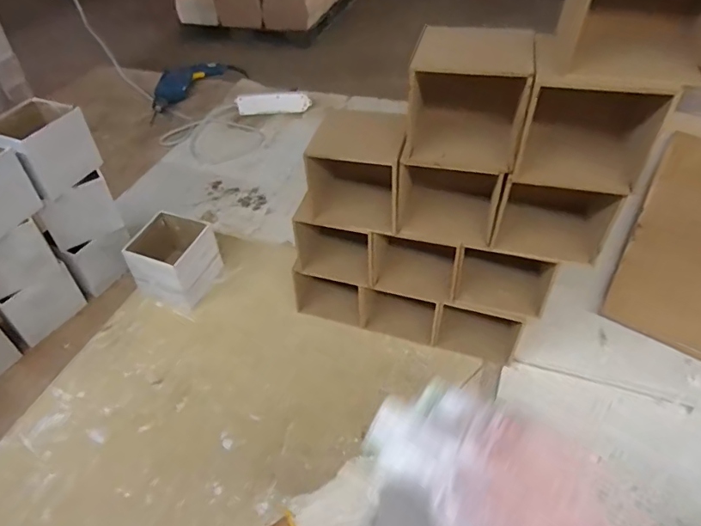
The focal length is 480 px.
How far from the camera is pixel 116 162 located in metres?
1.131

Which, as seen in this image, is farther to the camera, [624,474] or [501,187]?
[624,474]

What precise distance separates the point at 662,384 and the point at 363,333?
0.412m

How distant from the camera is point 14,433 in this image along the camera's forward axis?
26.96 inches

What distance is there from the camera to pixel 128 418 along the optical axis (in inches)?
27.00

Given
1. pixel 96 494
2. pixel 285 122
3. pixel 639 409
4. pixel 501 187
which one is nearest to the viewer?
pixel 501 187

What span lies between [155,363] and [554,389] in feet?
1.928

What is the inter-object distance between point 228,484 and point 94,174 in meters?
0.525

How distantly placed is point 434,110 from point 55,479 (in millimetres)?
693

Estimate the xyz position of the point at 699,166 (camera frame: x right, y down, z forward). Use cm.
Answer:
(74.1, -21.5, 109.6)

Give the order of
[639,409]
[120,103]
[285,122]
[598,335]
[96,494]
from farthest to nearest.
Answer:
1. [120,103]
2. [285,122]
3. [598,335]
4. [639,409]
5. [96,494]

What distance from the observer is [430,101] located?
0.586 meters

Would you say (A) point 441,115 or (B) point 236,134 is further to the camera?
(B) point 236,134

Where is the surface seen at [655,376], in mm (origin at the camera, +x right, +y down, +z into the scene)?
(414, 151, 730)

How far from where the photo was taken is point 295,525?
35.9 cm

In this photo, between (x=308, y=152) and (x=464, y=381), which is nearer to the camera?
(x=308, y=152)

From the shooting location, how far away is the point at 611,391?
722 millimetres

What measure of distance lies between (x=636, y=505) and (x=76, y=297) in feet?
2.900

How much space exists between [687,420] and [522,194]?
38.7cm

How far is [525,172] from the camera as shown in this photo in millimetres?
507

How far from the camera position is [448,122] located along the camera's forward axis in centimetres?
58.1

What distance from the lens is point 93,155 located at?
29.26 inches

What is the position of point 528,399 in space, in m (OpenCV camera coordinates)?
(0.241, 0.183, 0.719)
